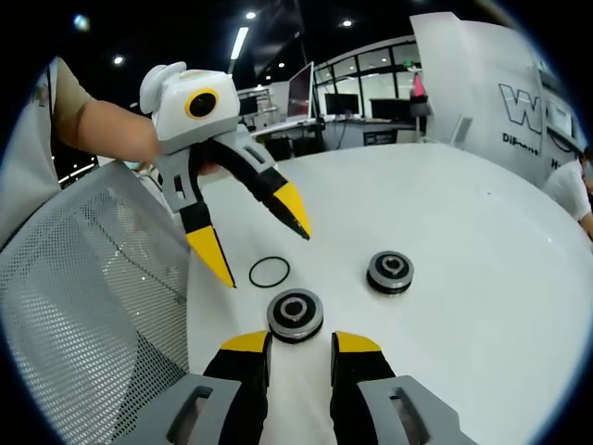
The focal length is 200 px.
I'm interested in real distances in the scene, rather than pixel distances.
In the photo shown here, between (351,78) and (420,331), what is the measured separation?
4722 millimetres

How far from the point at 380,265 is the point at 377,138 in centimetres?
209.9

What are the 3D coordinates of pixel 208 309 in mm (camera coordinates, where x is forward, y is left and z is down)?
(163, 86, 70)

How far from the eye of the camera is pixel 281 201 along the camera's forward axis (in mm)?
155

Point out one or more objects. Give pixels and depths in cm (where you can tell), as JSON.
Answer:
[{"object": "white wall", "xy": [463, 75]}, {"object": "table", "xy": [463, 213], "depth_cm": 23.8}]

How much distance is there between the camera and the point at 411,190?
0.318 metres

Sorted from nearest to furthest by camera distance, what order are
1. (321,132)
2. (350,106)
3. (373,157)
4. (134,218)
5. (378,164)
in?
(134,218) → (378,164) → (373,157) → (321,132) → (350,106)

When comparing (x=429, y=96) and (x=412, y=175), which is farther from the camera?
(x=429, y=96)

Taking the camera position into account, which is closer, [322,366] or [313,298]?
[322,366]

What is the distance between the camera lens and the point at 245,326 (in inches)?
5.73

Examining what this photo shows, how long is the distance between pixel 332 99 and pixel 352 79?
201.5 cm

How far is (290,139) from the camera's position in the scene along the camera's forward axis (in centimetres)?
290.8

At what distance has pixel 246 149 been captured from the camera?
6.44 inches

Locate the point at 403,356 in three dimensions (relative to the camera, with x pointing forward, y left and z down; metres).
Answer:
(0.106, -0.075, 0.087)

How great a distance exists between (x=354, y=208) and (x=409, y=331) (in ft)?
0.650

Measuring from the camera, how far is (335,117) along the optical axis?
2258 mm

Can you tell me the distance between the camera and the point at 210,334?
0.140 m

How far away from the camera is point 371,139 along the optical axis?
179.0 centimetres
